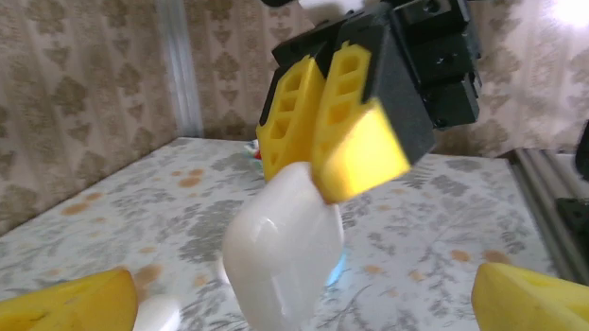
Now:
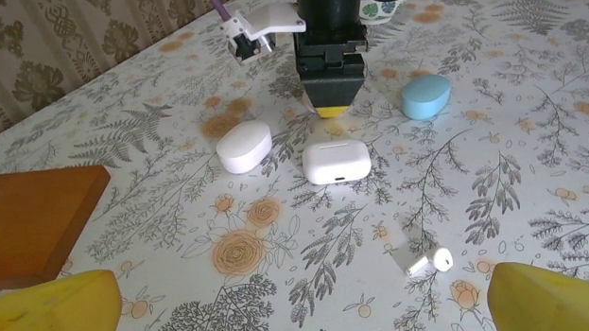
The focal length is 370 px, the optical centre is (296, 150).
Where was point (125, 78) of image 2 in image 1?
[16, 249]
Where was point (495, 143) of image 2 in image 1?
[393, 297]
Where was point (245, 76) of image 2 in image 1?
[154, 240]
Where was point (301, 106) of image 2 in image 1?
[212, 271]
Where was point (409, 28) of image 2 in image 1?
hidden
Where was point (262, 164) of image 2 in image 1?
out of view
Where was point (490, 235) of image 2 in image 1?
out of view
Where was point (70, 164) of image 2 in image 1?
out of view
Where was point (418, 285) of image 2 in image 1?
out of view
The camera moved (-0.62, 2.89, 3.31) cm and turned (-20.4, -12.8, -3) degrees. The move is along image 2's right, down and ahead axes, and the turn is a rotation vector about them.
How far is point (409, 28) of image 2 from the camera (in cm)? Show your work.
Same point in image 1: hidden, so can't triangulate
Estimated depth ~ 54.3 cm
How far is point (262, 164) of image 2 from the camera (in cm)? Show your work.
Same point in image 1: out of view, so can't triangulate
Estimated depth ~ 35.8 cm
